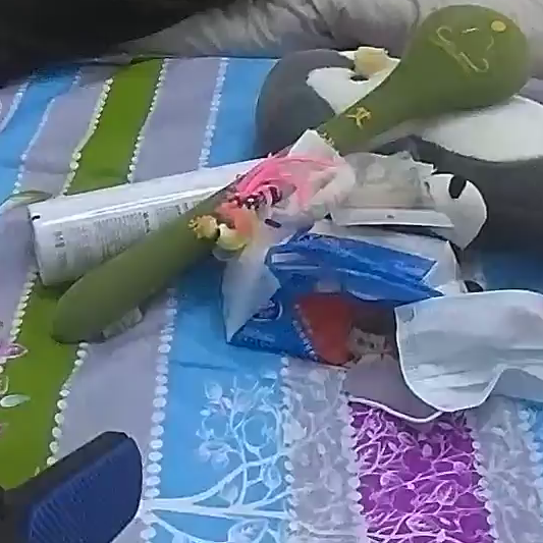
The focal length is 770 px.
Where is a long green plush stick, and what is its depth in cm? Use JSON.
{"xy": [349, 134], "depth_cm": 56.5}
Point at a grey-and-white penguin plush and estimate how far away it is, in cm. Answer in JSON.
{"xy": [497, 150], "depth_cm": 59.0}
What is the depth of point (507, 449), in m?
0.473
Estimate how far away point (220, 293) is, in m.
0.533
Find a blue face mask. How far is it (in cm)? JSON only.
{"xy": [497, 348], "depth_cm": 48.8}
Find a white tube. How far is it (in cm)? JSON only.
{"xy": [115, 226], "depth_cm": 50.4}
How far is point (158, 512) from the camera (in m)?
0.386
